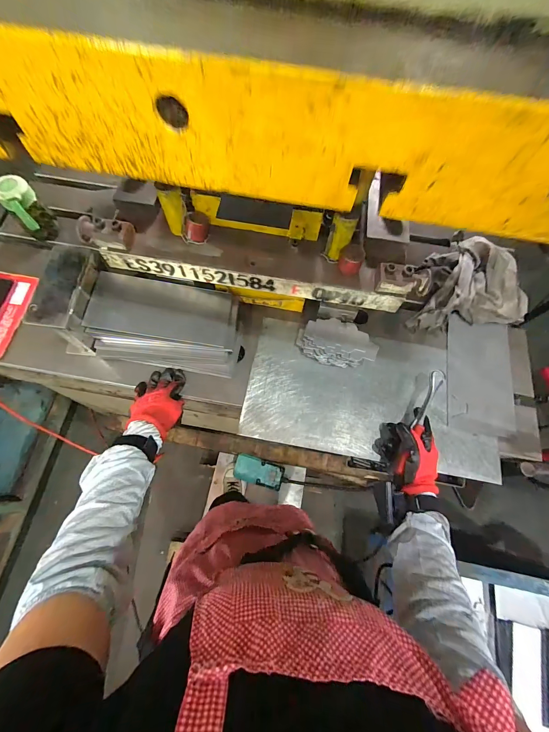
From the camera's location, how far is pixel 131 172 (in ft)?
0.852

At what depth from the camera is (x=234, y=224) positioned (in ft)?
1.892

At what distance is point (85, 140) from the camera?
0.785 ft

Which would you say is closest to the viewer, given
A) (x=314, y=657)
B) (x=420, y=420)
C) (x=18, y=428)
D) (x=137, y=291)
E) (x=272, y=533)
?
(x=314, y=657)

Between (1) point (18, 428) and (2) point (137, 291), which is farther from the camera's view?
(1) point (18, 428)

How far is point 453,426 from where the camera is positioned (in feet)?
1.992

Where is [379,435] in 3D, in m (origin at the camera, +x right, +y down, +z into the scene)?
(0.205, 0.136, 0.595)

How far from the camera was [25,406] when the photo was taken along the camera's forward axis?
1.323m

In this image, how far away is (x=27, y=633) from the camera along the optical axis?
24.2 cm

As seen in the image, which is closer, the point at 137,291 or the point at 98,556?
the point at 98,556

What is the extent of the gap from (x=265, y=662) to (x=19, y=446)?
61.05 inches

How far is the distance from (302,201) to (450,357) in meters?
0.550

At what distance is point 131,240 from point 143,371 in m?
0.255

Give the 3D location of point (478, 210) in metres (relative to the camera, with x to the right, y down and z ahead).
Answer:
(0.158, -0.121, 0.237)

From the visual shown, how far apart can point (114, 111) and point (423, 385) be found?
62.9 centimetres

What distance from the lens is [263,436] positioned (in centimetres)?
58.6

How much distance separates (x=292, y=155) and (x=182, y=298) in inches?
18.14

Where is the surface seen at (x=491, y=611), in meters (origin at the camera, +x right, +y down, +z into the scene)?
(0.759, 0.859, 1.068)

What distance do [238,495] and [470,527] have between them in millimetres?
1192

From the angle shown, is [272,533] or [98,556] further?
[272,533]

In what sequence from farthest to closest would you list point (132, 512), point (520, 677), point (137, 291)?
1. point (520, 677)
2. point (137, 291)
3. point (132, 512)

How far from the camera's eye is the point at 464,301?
0.653 meters

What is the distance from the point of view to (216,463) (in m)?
1.367
